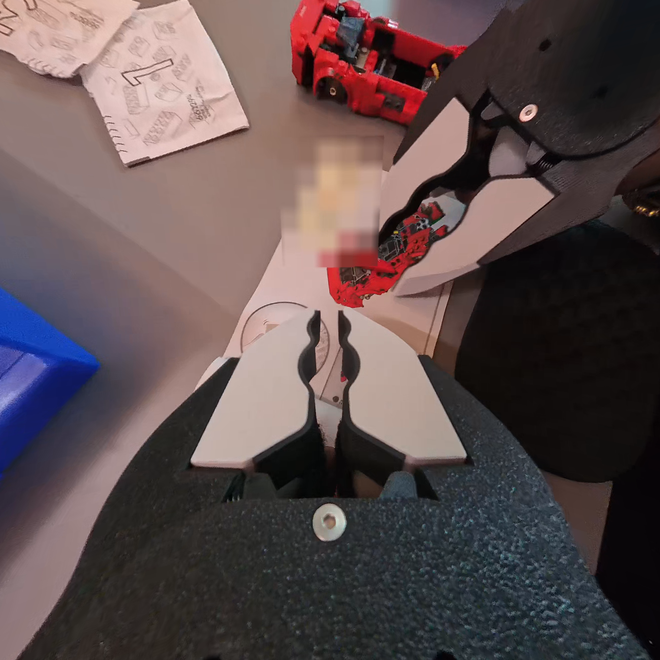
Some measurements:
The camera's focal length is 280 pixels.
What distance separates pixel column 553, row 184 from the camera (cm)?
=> The distance between the lens and pixel column 553, row 184 is 12cm.
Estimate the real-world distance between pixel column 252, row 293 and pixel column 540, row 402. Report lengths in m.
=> The 3D distance between pixel column 252, row 293 and pixel column 540, row 402 comes to 0.19m.
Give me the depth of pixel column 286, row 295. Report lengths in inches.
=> Relative to the camera, pixel column 286, row 295 sits at a depth of 7in.
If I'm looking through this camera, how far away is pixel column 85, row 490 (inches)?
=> The camera is separated from pixel column 85, row 490 by 6in.
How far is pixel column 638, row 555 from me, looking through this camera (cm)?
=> In this image, the depth of pixel column 638, row 555 is roughly 16cm.
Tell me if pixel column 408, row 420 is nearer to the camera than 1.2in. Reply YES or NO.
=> NO.
